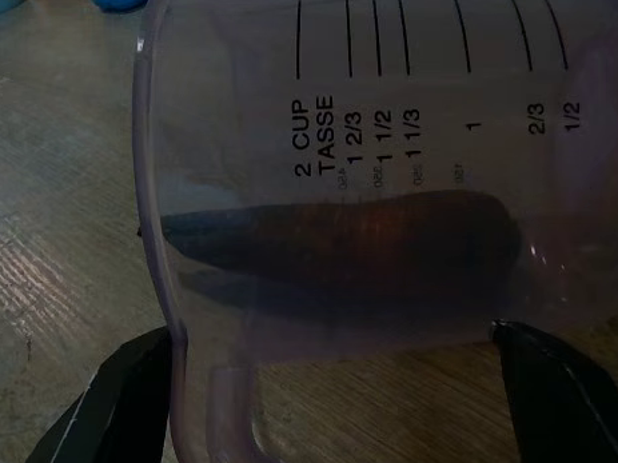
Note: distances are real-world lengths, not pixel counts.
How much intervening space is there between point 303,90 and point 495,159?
41 millimetres

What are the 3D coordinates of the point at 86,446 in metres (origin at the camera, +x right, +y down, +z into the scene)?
(-0.029, 0.028, 0.069)

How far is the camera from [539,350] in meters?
0.093

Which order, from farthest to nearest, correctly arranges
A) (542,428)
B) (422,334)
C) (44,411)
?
(44,411)
(422,334)
(542,428)

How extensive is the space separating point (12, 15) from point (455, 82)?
25.17 inches

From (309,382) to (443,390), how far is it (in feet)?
0.116

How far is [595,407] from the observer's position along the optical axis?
0.077 m

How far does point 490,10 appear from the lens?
115 mm

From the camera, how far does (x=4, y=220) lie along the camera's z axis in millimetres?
243

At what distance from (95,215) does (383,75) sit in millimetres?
164

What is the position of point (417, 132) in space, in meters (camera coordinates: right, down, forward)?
(0.021, -0.019, 0.107)

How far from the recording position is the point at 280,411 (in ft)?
0.461

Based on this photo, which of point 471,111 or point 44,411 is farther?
point 44,411

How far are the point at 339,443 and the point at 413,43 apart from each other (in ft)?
0.306

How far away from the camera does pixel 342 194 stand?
0.358 feet

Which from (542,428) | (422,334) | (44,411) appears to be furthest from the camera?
(44,411)

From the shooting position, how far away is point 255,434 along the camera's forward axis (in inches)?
5.35

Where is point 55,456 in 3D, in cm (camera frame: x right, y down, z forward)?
(-3.3, 2.9, 6.8)

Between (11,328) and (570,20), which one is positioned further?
(11,328)

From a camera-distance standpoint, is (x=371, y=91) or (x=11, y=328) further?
(x=11, y=328)

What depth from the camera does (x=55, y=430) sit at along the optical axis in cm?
7.2

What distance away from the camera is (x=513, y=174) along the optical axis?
11.0cm

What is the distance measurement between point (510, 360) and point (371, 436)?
0.149 feet
